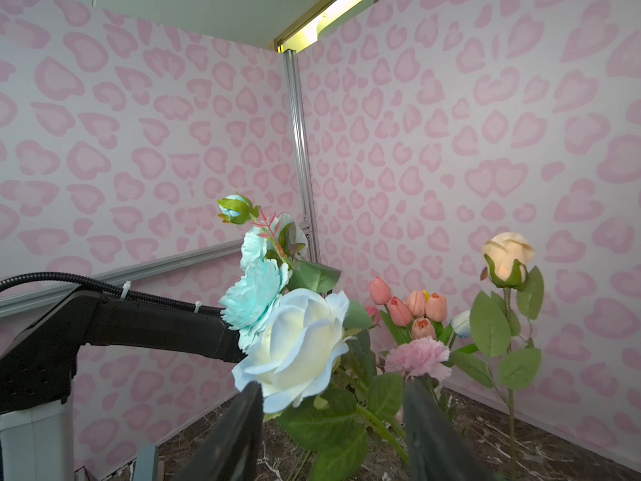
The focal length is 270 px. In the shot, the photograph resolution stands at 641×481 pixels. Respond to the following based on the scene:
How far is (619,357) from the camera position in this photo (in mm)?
471

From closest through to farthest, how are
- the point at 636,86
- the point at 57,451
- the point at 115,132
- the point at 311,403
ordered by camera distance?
1. the point at 311,403
2. the point at 57,451
3. the point at 636,86
4. the point at 115,132

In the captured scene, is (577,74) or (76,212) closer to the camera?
(577,74)

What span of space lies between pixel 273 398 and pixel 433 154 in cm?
65.1

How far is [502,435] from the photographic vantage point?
55.0cm

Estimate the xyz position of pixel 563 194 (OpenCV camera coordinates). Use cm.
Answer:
(46.1, -8.1, 49.1)

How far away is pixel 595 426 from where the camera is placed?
515 millimetres

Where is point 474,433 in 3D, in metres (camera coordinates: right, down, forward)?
(0.333, 0.389, 0.565)

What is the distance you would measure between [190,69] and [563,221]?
0.93 metres

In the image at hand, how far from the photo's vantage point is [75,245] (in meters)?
0.60

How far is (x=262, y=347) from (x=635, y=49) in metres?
0.67

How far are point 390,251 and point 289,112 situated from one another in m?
0.56

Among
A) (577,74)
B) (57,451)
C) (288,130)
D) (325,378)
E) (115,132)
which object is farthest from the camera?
(288,130)

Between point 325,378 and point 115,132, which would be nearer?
point 325,378

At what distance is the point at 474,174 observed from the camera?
596mm

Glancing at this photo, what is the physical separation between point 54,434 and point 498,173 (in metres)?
0.81

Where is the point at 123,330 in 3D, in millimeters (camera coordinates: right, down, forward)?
(-242, 104, 341)

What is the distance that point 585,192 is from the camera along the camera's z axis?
468 millimetres

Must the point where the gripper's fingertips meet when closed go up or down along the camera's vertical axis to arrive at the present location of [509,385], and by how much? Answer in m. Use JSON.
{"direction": "down", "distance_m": 0.093}

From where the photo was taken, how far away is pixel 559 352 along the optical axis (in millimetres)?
536

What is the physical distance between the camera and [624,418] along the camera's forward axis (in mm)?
480

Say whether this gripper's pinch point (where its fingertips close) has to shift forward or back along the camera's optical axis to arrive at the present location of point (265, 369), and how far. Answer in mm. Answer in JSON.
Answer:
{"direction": "forward", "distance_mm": 64}

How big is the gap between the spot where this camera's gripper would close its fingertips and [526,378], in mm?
279

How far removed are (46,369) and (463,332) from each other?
1.783 feet

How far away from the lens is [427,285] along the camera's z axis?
2.395 ft

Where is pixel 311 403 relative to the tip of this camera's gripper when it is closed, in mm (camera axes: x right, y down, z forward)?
(-10, 54, 91)

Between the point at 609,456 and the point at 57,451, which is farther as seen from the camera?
the point at 609,456
